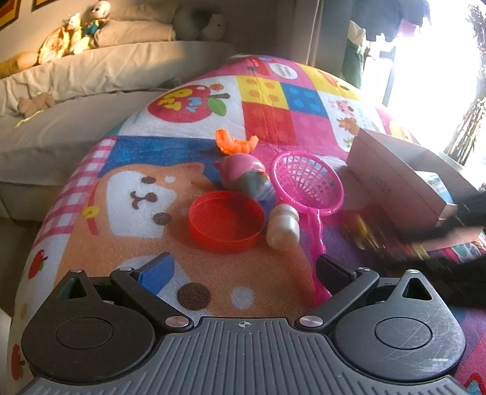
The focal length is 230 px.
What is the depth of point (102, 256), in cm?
14.0
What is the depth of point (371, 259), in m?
0.182
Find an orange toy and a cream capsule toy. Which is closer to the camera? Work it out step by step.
Orange toy: at (235, 142), depth ≈ 29.3 cm
Cream capsule toy: at (282, 230), depth ≈ 16.7 cm
Depths: 16.7 < 29.3
Closer: cream capsule toy
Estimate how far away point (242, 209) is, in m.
0.208
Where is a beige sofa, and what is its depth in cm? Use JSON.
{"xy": [90, 79], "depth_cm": 87.7}
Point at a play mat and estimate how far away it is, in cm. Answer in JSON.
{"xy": [273, 100], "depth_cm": 40.8}
